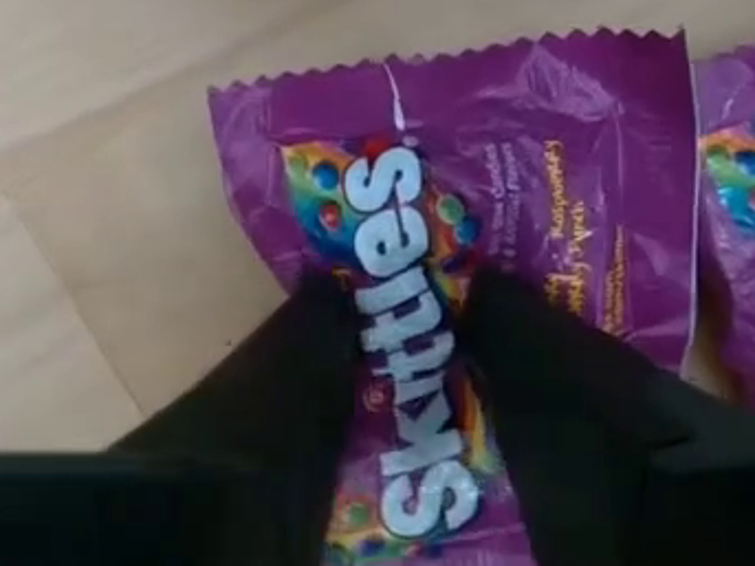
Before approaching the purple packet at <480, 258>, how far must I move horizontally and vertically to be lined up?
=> right by 0.8 centimetres; up by 1.4 centimetres
